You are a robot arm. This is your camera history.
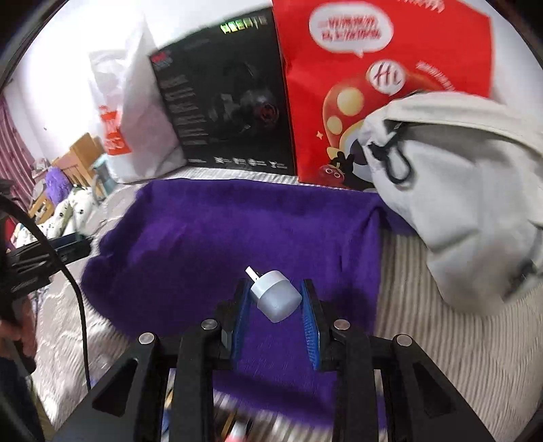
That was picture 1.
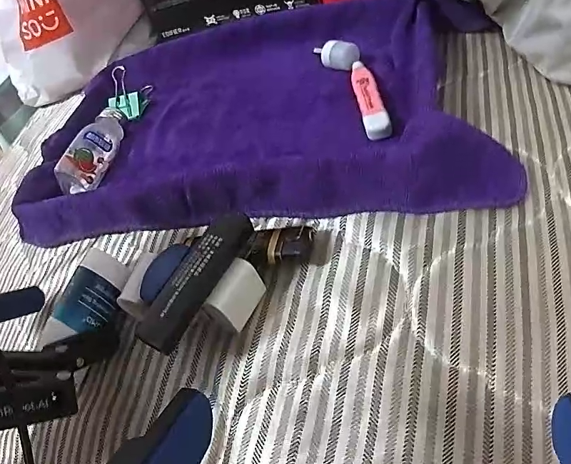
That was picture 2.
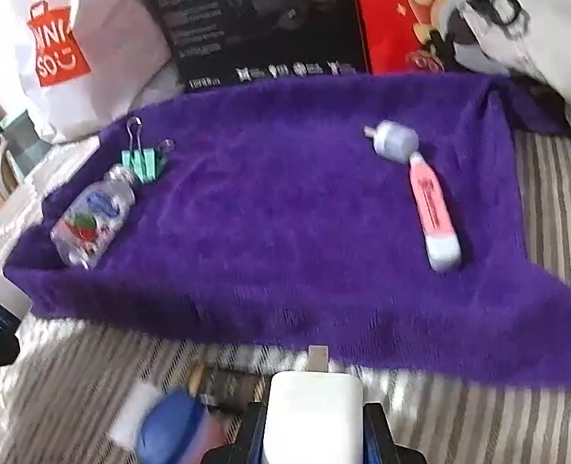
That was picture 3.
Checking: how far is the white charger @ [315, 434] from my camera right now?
approx. 9.1 cm
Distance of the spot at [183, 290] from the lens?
approx. 18.3 cm
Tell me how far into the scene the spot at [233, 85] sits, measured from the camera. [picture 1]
approx. 20.9 cm
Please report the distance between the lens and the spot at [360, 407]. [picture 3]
approx. 9.7 cm
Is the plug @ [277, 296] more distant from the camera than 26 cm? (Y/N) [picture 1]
N
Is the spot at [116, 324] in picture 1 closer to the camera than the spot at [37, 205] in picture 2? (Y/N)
Y
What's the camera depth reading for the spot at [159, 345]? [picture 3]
approx. 21.3 cm
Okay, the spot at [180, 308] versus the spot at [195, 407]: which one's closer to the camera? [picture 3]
the spot at [195, 407]
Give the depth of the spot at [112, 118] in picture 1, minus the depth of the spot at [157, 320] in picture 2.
3.7 cm
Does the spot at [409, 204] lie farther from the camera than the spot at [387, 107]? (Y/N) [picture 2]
N
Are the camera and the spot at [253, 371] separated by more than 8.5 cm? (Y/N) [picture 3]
Y
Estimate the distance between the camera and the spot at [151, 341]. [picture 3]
approx. 21.6 cm
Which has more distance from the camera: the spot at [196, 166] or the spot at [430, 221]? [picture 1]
the spot at [196, 166]
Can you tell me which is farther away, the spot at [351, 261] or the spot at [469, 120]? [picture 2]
the spot at [469, 120]
